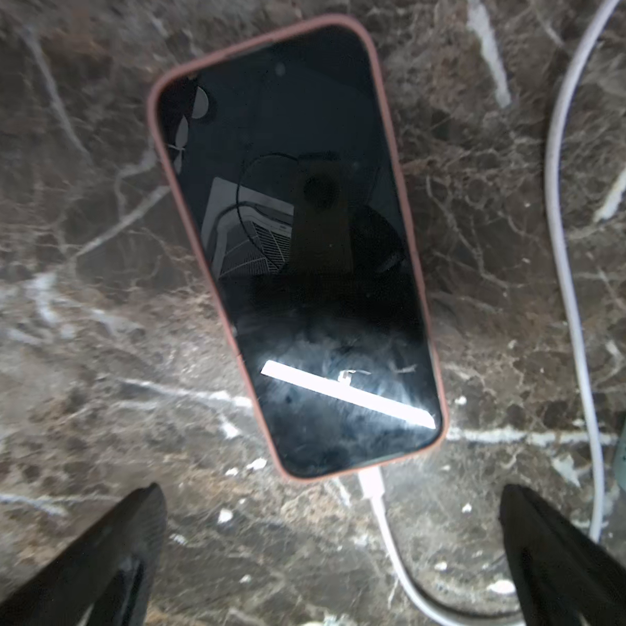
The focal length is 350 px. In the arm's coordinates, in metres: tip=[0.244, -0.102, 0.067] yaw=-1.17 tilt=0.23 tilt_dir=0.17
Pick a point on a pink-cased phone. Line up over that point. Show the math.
Pink-cased phone: pixel (330, 20)
Where the gripper would land: (324, 409)
Offset right in the image ≈ 0.003 m
Offset up in the image ≈ 0.125 m
Image right, in the arm's axes = (cos(yaw), sin(yaw)) = (cos(-1.17), sin(-1.17)) = (0.390, -0.921)
Image up, in the arm's axes = (-sin(yaw), cos(yaw)) = (0.921, 0.390)
Move = offset right × image right + offset up × image up = 0.003 × (0.390, -0.921) + 0.125 × (0.921, 0.390) = (0.116, 0.046) m
Target = tip + move = (0.244, -0.102) + (0.116, 0.046) = (0.360, -0.056) m
Length of the move = √(0.116² + 0.046²) = 0.125 m
Already lined up (within 0.02 m)? 0.125 ≥ 0.02, so no
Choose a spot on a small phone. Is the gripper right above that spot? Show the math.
Small phone: pixel (271, 118)
Where the gripper would land: (324, 409)
Offset right in the image ≈ -0.017 m
Offset up in the image ≈ 0.099 m
Image right, in the arm's axes = (cos(yaw), sin(yaw)) = (cos(-1.17), sin(-1.17)) = (0.390, -0.921)
Image up, in the arm's axes = (-sin(yaw), cos(yaw)) = (0.921, 0.390)
Move = offset right × image right + offset up × image up = -0.017 × (0.390, -0.921) + 0.099 × (0.921, 0.390) = (0.085, 0.054) m
Target = tip + move = (0.244, -0.102) + (0.085, 0.054) = (0.329, -0.048) m
Length of the move = √(0.085² + 0.054²) = 0.101 m
Lined up (within 0.02 m)? 0.101 ≥ 0.02, so no
